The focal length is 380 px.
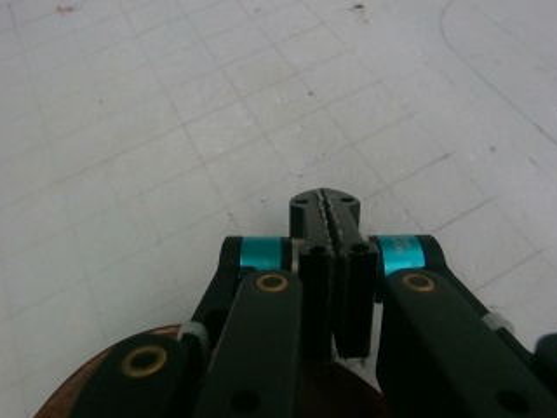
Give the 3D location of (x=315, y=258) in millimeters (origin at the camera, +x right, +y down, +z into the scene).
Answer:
(7, 9, 71)

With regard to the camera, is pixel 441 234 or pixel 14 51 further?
pixel 14 51

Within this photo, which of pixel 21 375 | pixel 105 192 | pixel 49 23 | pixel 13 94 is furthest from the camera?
pixel 49 23

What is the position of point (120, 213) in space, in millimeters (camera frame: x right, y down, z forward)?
(-51, 1, 123)

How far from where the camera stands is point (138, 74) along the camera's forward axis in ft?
0.505

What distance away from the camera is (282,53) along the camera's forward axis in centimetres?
15.2

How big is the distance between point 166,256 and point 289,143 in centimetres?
5.5

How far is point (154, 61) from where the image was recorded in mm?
157

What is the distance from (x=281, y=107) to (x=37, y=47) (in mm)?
118

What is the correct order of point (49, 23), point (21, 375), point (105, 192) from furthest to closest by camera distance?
point (49, 23) → point (105, 192) → point (21, 375)

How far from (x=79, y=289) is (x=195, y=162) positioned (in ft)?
0.175

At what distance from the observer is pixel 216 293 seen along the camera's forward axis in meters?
0.071

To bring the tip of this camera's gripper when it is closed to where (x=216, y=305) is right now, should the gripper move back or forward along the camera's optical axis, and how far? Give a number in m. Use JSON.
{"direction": "back", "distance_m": 0.043}

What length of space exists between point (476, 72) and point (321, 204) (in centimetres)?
9.3

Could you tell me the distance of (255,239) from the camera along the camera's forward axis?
0.079m

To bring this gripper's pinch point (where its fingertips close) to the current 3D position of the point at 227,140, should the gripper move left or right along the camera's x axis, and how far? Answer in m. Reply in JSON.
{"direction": "left", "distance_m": 0.028}

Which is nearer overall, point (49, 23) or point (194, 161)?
point (194, 161)

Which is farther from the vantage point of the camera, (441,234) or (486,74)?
(486,74)

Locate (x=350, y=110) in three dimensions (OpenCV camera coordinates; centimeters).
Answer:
(2.6, -3.5, 13.4)

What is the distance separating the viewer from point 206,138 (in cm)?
13.5

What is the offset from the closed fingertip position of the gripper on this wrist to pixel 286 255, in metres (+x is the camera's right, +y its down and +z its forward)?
(-0.008, 0.003, -0.036)

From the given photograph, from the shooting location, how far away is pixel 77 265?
11.6 centimetres

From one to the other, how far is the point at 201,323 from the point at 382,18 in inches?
5.72

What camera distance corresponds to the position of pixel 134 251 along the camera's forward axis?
0.116 metres

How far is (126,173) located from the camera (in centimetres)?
13.1

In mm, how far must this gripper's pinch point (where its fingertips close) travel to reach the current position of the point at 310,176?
20

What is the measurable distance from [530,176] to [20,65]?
20.3 centimetres
